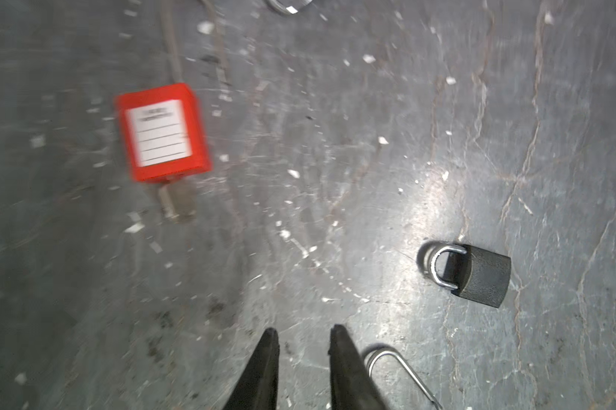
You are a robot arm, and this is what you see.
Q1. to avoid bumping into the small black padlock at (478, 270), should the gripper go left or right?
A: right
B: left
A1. B: left

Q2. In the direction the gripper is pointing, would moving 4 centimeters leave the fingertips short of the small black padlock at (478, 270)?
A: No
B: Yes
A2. B: Yes

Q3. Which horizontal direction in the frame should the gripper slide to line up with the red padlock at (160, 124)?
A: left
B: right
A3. A: left

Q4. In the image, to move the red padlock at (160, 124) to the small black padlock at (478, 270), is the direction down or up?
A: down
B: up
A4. A: down

